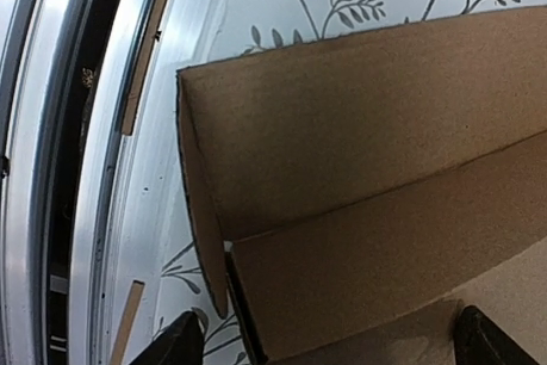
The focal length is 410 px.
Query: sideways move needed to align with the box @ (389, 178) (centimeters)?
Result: That's 2.2 cm right.
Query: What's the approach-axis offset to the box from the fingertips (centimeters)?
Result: Around 5.6 cm forward.
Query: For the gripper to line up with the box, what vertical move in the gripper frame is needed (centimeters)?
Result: Looks like 1.2 cm up.
